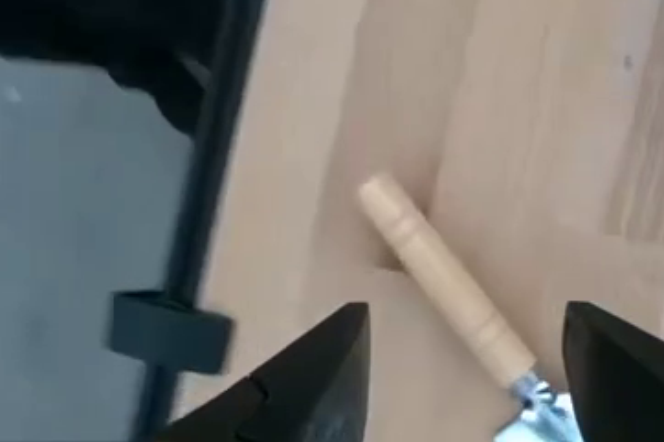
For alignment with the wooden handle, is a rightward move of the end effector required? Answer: yep
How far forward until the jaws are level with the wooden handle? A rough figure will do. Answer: 101 millimeters ahead.
